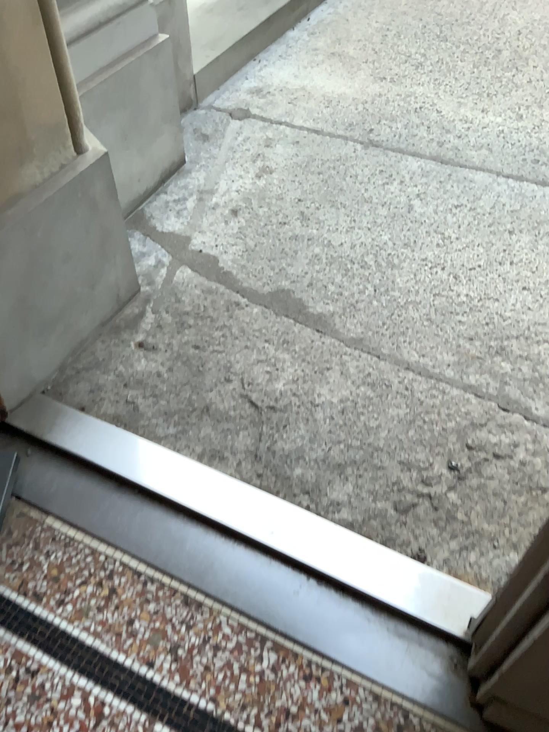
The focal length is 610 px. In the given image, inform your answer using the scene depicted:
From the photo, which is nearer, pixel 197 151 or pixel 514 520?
pixel 514 520

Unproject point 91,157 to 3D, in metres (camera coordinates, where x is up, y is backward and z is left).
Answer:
(0.50, -1.51, 0.45)

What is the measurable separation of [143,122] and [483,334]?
51.5 inches

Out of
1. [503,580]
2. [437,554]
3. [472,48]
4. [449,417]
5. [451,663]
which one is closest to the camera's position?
[503,580]

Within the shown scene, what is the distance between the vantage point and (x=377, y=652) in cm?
119

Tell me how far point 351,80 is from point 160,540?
2.44 m

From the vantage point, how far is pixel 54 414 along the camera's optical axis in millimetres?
1579

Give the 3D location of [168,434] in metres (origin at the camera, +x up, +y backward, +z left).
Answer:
(-0.19, -1.56, 0.27)

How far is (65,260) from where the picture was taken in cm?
154

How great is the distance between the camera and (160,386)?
5.46 ft

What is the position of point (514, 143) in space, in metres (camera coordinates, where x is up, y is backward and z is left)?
(0.89, -2.52, -0.99)

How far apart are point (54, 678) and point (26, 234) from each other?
94 centimetres

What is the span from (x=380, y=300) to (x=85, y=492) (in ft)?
3.37

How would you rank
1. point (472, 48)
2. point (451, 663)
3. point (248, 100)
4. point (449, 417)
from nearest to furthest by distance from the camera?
point (451, 663)
point (449, 417)
point (248, 100)
point (472, 48)

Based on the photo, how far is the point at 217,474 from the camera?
146 centimetres

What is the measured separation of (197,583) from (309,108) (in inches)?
86.0

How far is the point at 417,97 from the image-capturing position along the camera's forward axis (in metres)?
2.81

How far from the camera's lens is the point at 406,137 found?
256 centimetres

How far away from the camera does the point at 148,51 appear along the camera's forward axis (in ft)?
6.61

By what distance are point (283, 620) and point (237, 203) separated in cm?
152

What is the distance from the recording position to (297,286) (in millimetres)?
1952

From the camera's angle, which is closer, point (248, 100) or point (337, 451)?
point (337, 451)
